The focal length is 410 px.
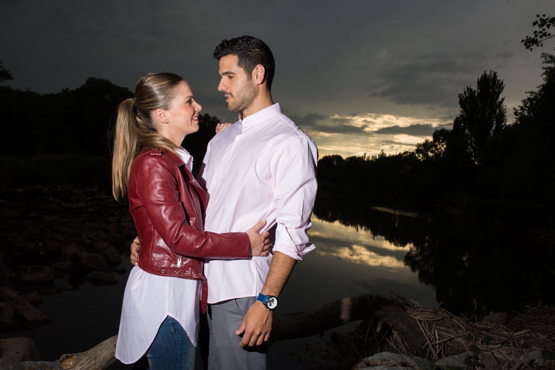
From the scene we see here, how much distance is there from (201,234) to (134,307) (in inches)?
16.0

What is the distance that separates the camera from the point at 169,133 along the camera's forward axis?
1.97 meters

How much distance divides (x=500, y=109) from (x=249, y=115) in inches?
1446

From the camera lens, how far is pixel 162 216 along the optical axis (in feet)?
5.42

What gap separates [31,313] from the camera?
5.54 metres

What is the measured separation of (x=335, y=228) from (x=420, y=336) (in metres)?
15.4

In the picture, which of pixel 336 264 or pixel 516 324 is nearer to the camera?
pixel 516 324

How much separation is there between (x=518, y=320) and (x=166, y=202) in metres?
5.85

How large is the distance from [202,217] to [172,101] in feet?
1.95

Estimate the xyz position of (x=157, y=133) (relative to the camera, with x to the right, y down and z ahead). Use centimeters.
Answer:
(-56, -24, 191)

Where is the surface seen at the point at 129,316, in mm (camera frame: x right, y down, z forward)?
(-617, 548, 1714)

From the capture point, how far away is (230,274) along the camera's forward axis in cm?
191

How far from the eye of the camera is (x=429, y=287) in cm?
1131

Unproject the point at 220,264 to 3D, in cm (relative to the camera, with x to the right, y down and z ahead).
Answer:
(-27, 37, 193)

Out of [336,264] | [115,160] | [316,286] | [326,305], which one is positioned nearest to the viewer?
[115,160]

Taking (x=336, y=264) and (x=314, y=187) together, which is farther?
(x=336, y=264)

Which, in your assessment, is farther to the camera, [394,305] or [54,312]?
[54,312]

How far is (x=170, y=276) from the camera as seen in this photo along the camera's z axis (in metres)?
1.72

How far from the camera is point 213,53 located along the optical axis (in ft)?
7.63

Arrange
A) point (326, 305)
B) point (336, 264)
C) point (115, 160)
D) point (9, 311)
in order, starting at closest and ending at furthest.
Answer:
point (115, 160)
point (326, 305)
point (9, 311)
point (336, 264)

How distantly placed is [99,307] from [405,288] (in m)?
7.59

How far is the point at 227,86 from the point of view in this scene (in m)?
2.20

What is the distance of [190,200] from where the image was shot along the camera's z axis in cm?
182
